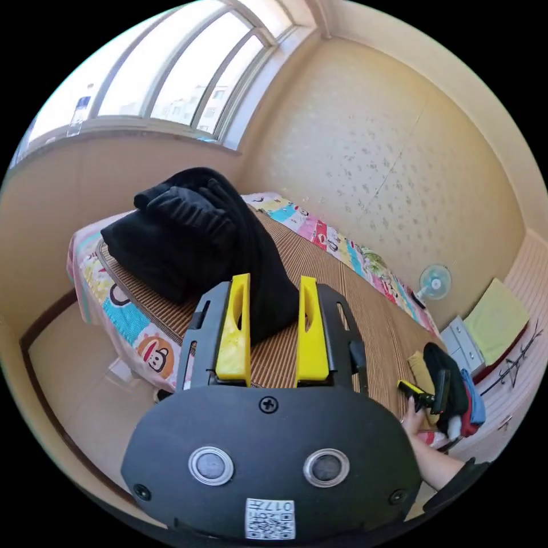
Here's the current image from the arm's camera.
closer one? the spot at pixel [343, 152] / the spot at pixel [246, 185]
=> the spot at pixel [343, 152]
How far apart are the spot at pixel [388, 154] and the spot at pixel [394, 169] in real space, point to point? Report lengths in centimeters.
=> 16.6 cm
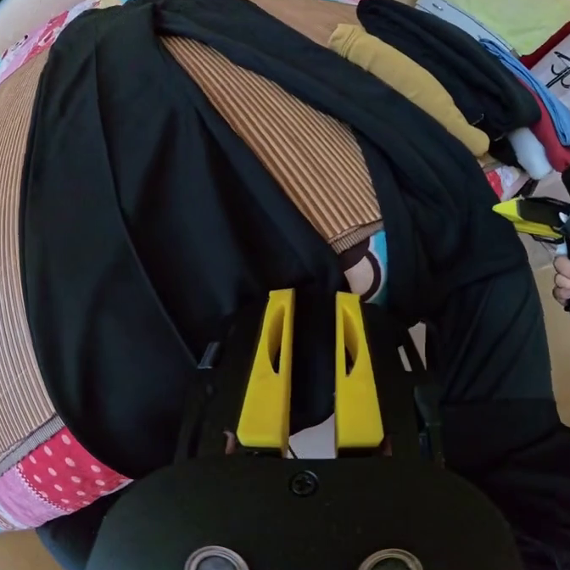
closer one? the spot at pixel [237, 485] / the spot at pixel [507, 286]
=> the spot at pixel [237, 485]
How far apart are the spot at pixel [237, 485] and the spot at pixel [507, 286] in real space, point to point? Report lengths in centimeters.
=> 37.6 cm
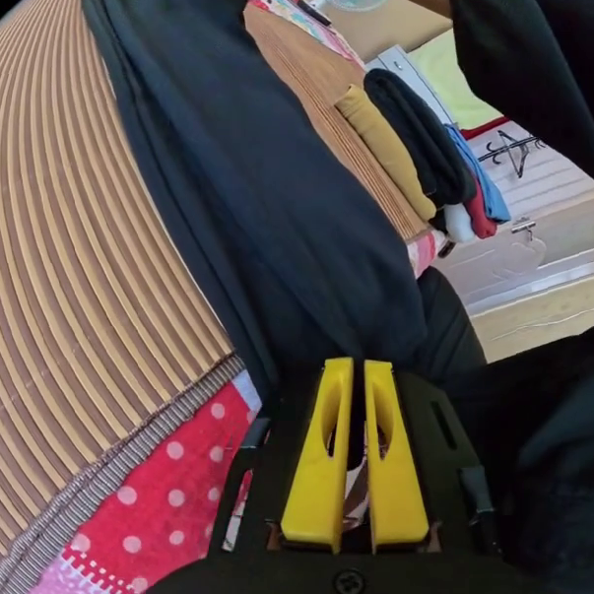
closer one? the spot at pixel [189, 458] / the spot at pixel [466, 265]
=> the spot at pixel [189, 458]
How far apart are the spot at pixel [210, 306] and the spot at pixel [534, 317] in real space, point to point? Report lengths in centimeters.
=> 187.0 cm
